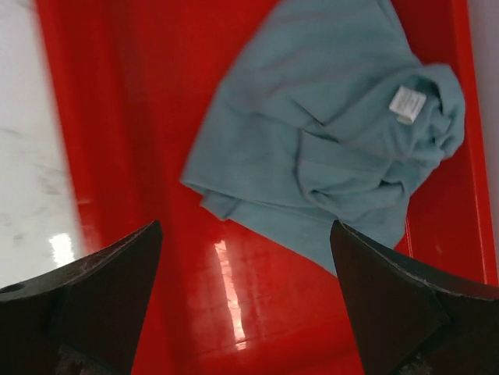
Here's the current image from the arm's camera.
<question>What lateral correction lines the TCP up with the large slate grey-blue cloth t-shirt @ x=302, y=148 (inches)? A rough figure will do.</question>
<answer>2 right</answer>
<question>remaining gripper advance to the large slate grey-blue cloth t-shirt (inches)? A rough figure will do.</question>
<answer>4</answer>
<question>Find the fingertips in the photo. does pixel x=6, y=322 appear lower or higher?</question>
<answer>lower</answer>
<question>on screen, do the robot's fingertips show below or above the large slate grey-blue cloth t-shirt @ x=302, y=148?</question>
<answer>below</answer>
